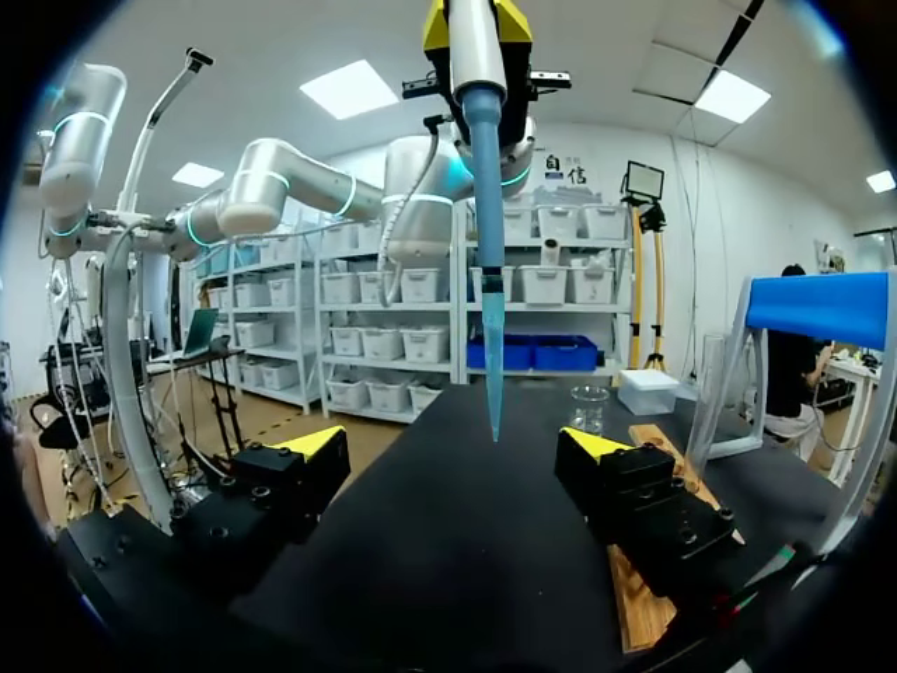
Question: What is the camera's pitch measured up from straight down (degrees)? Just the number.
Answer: 83

